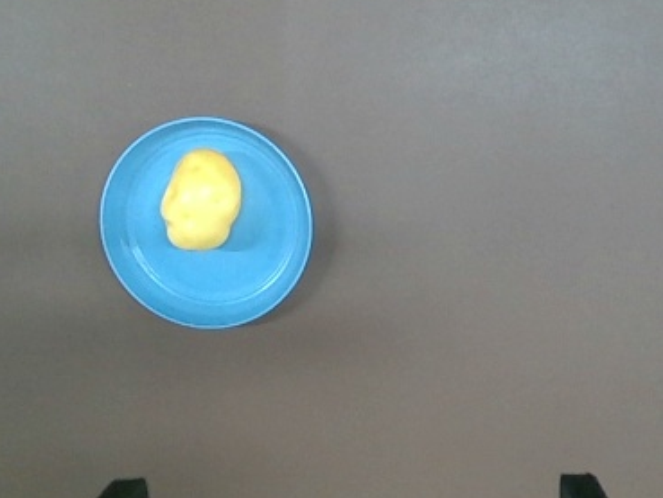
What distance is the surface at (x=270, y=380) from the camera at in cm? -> 70.0
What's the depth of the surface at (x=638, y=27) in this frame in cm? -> 60.2
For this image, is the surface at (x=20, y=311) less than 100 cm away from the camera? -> yes
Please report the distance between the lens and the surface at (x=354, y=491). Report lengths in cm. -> 71.0
